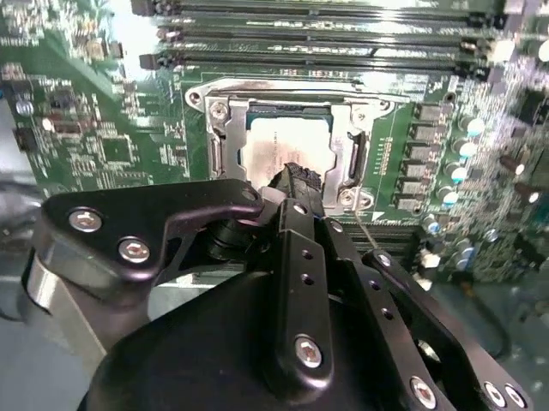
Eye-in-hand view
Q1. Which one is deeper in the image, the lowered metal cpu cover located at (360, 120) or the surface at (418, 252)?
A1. It's the surface at (418, 252).

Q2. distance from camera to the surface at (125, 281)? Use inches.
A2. It's roughly 2.5 in from the lens.

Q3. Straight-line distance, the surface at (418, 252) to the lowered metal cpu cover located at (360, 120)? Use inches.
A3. Straight line: 3.5 in.

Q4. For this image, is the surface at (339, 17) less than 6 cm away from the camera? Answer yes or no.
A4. no

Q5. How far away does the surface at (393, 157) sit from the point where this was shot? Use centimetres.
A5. 18.3 cm from the camera.

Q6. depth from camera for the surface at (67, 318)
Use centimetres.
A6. Looks like 6.6 cm.

